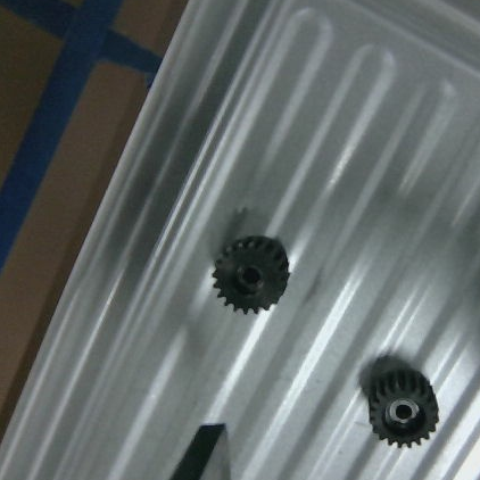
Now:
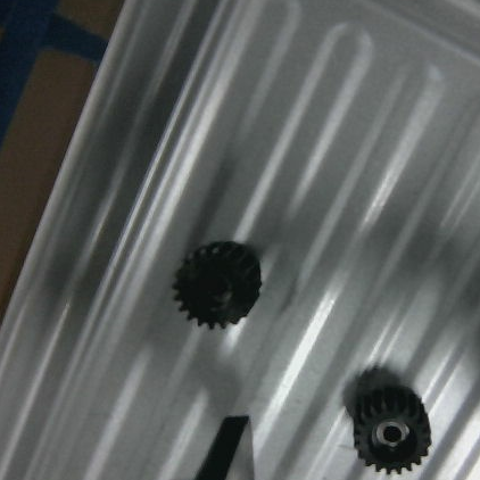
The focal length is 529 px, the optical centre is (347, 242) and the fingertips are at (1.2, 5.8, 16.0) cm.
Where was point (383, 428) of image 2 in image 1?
[395, 406]
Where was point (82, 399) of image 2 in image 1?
[123, 376]
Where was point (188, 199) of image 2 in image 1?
[226, 198]
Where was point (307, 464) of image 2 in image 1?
[325, 439]
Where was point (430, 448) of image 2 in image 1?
[437, 425]
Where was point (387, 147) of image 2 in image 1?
[405, 155]
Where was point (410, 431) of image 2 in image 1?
[419, 409]
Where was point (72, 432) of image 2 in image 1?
[112, 406]
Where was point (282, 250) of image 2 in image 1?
[309, 245]
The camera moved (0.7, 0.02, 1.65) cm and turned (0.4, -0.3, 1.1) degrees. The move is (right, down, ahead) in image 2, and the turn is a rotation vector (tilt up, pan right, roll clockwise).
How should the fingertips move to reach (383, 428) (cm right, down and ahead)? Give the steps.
In image 1: (395, 406)
Lens distortion: small
Corrected for the turn = (395, 406) rotated by (-0.4, 0.3, -1.1) degrees = (401, 409)
Parallax in y = 409 - 428 = -19 px
Pixels from centre = 409 - 242 = 167 px
Depth = (focal length · move down - pixels from centre · move ahead) / parallax = (529 · 0.02 - 167 · 1.65) / (-19) = (10.58 - 275.55) / (-19) = -264.97 / (-19) = 13.9 cm
Right of the camera = (x - centre x) · depth / focal length = (383 - 347) · 13.9 / 529 = 0.9 cm
Down from the camera = (y - centre y) · depth / focal length = (428 - 242) · 13.9 / 529 = 4.9 cm
Offset = (right, down, depth) - fingertips = (0.9, 4.9, 13.9) - (1.2, 5.8, 16.0) = (-0.3, -0.9, -2.1) cm
Between the fingers? maybe
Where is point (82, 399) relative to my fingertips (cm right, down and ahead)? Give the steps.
In image 1: (123, 376)
Lens distortion: small
Corrected for the turn = (123, 376) rotated by (-0.4, 0.3, -1.1) degrees = (129, 384)
Parallax in x = 129 - 82 = 47 px
Pixels from centre = 129 - 347 = -218 px
Depth = (focal length · move right - pixels from centre · move ahead) / parallax = (529 · 0.7 - (-218) · 1.65) / 47 = (370.3 - (-359.7)) / 47 = 730 / 47 = 15.5 cm
Right of the camera = (x - centre x) · depth / focal length = (82 - 347) · 15.5 / 529 = -7.8 cm
Down from the camera = (y - centre y) · depth / focal length = (399 - 242) · 15.5 / 529 = 4.6 cm
Offset = (right, down, depth) - fingertips = (-7.8, 4.6, 15.5) - (1.2, 5.8, 16.0) = (-9.0, -1.2, -0.5) cm
Between the fingers? no
